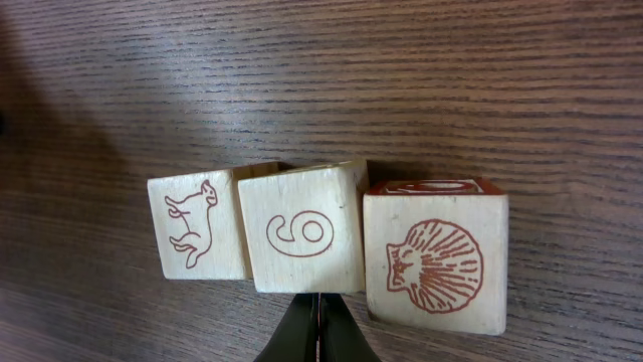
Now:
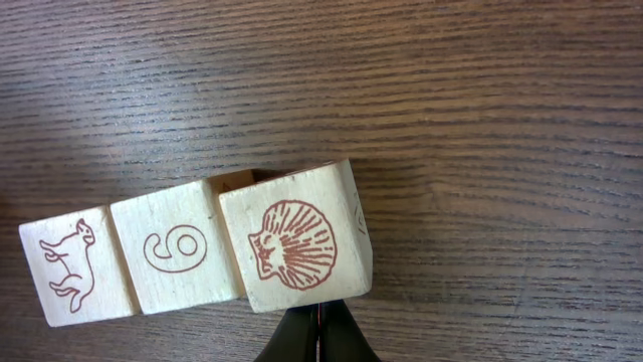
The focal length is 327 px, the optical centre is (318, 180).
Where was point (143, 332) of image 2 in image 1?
[231, 296]
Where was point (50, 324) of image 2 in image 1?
[166, 276]
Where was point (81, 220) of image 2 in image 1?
[207, 181]
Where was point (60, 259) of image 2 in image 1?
[182, 217]
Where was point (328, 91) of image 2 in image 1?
[460, 71]
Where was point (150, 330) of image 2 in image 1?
[238, 295]
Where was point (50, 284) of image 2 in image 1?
[170, 238]
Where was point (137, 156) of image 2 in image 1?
[246, 125]
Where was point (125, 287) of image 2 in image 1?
[241, 251]
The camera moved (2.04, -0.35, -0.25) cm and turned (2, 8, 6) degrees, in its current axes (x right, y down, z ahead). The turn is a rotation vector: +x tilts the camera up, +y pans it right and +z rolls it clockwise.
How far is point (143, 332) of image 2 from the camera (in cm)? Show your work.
In image 1: (231, 296)
Lens distortion: small
Corrected for the turn = (231, 296) rotated by (-2, -8, -6) degrees = (193, 326)
Parallax in x = 193 - 143 = 50 px
Pixels from centre = 193 - 318 = -125 px
Depth = (focal length × move right - pixels from centre × move ahead) / parallax = (327 × 2.04 - (-125) × (-0.25)) / 50 = (667.08 - 31.25) / 50 = 635.83 / 50 = 12.7 cm
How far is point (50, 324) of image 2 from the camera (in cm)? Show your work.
In image 1: (166, 276)
Lens distortion: small
Corrected for the turn = (166, 276) rotated by (-2, -8, -6) degrees = (117, 316)
Parallax in x = 117 - 50 = 67 px
Pixels from centre = 117 - 318 = -201 px
Depth = (focal length × move right - pixels from centre × move ahead) / parallax = (327 × 2.04 - (-201) × (-0.25)) / 67 = (667.08 - 50.25) / 67 = 616.83 / 67 = 9.2 cm
